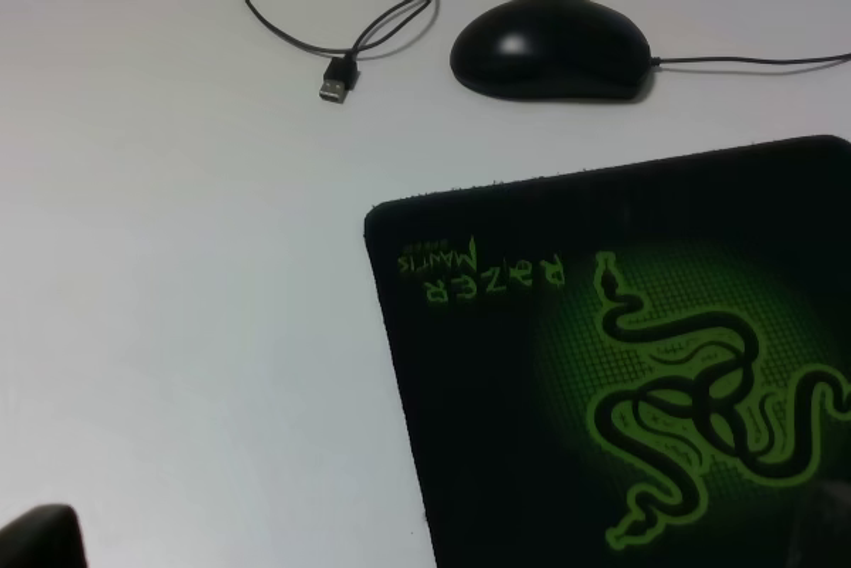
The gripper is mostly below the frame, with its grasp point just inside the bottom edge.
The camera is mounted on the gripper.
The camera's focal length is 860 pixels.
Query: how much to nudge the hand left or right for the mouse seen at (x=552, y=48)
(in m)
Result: right 0.078 m
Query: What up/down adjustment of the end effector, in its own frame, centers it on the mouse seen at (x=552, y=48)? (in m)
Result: up 0.039 m
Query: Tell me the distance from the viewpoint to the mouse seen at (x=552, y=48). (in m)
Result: approximately 0.470 m
